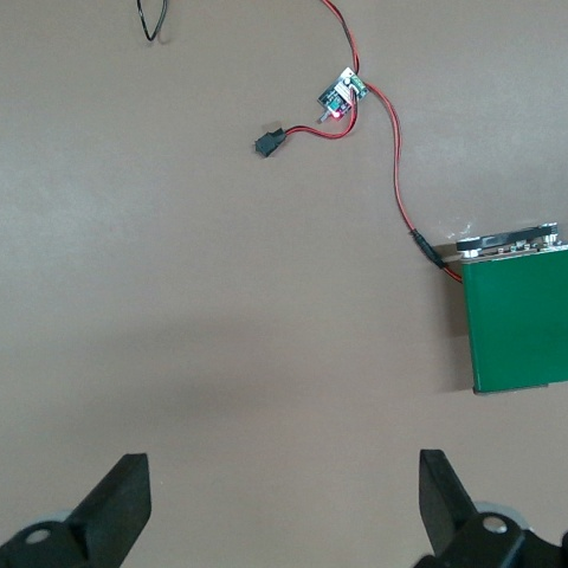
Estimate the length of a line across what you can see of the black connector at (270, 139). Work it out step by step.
Physical size ≈ 3.8 cm
Opposite edges: (258, 152), (281, 129)
Size in pixels = √((281 - 258)² + (152 - 129)²) = 33 px
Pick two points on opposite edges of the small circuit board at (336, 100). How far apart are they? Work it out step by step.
Physical size ≈ 5.9 cm
Opposite edges: (322, 115), (359, 78)
Size in pixels = √((359 - 322)² + (115 - 78)²) = 52 px
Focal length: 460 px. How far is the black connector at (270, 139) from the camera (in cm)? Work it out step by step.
Depth = focal length × physical size / size in pixels = 460 × 3.8 / 33 = 53.0 cm
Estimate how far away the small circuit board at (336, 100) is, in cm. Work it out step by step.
Depth = focal length × physical size / size in pixels = 460 × 5.9 / 52 = 52.2 cm
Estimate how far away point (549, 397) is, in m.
0.59
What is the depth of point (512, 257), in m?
0.49
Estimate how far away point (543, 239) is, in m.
0.52
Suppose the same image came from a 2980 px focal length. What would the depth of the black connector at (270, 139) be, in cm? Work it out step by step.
Depth = focal length × physical size / size in pixels = 2980 × 3.8 / 33 = 343.2 cm
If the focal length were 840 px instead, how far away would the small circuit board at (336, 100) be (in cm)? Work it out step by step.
Depth = focal length × physical size / size in pixels = 840 × 5.9 / 52 = 95.3 cm
